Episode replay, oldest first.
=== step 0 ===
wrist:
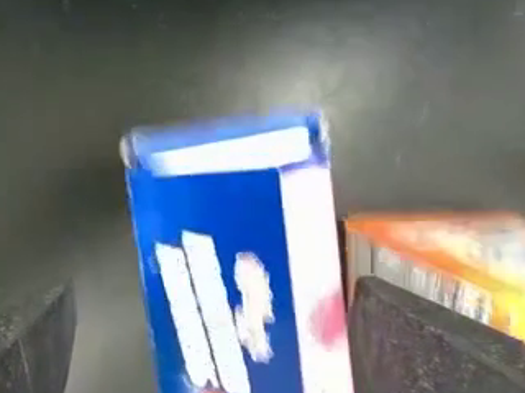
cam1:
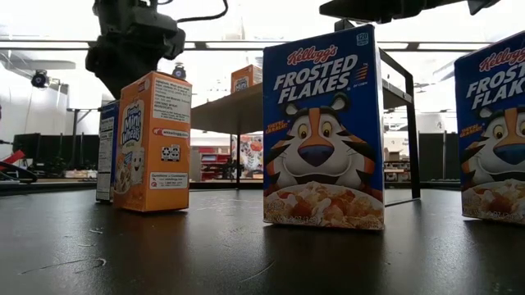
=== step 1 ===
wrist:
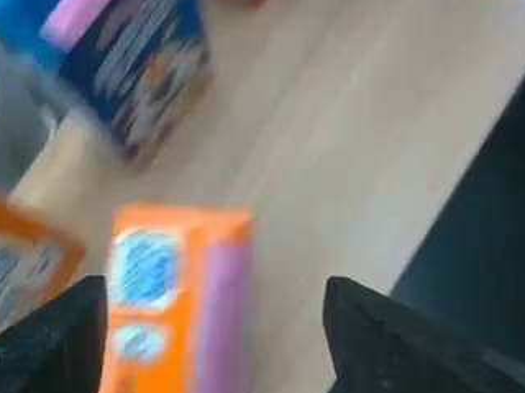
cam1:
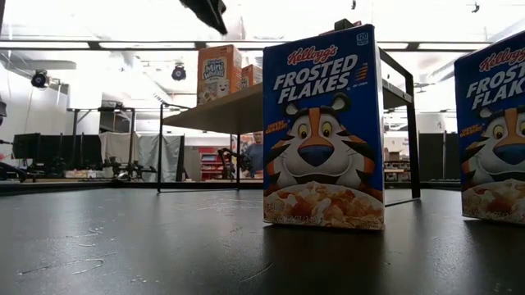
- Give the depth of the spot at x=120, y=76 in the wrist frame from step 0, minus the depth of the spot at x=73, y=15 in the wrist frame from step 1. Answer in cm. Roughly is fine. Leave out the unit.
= 4
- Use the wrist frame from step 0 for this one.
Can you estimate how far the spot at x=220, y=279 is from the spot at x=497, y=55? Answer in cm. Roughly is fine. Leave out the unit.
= 20
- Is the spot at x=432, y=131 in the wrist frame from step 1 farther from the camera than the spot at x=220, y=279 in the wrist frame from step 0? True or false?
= true
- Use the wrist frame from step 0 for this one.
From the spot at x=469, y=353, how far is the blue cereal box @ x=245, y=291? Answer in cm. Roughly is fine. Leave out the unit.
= 4
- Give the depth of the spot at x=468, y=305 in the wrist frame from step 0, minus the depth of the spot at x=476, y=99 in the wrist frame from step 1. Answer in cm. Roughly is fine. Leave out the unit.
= -14
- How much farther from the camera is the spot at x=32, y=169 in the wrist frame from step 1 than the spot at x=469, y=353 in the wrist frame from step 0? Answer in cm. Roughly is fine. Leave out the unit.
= 20
